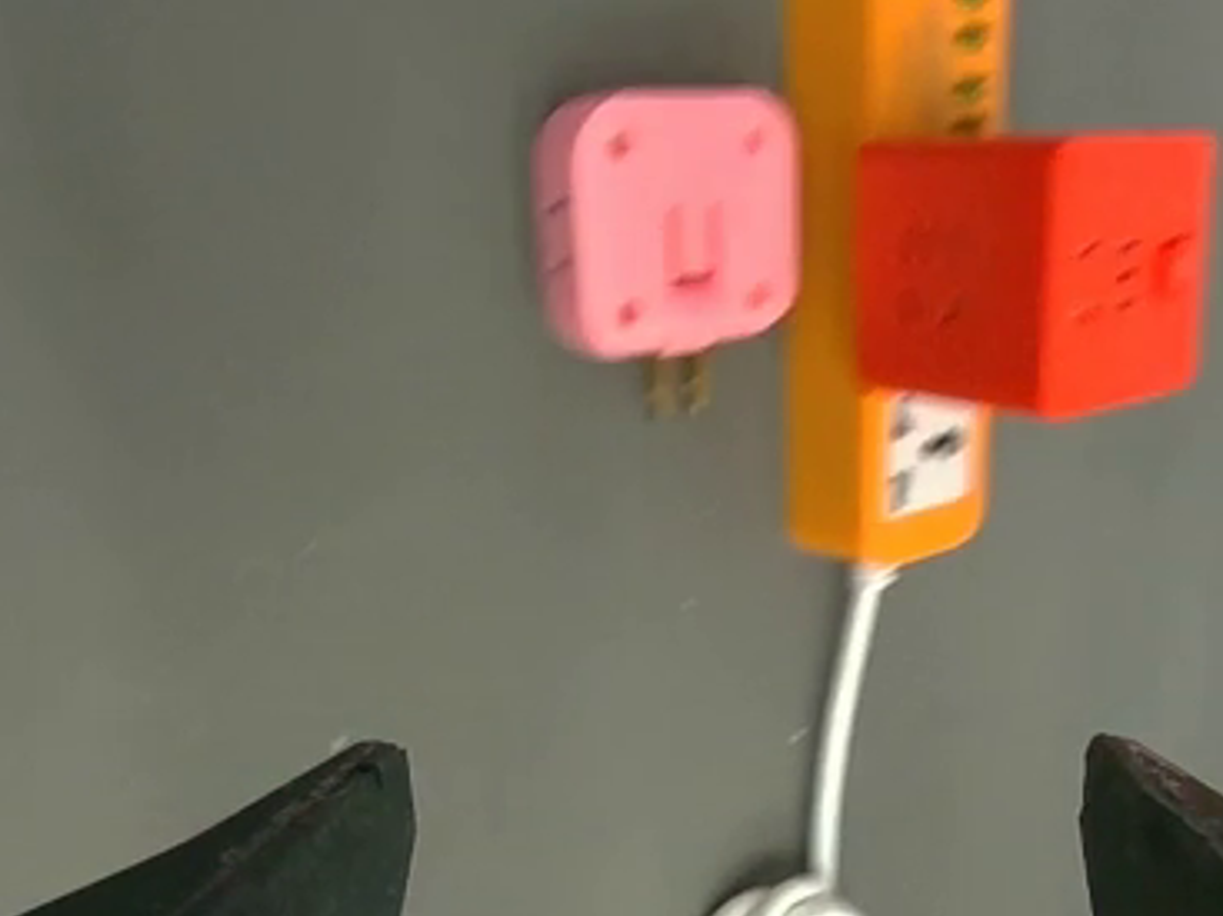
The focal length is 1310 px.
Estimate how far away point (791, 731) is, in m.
0.388
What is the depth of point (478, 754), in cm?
31.3
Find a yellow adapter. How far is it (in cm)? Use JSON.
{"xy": [898, 4], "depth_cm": 30.5}
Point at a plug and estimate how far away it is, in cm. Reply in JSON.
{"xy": [661, 184], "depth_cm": 28.9}
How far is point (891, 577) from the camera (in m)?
0.402
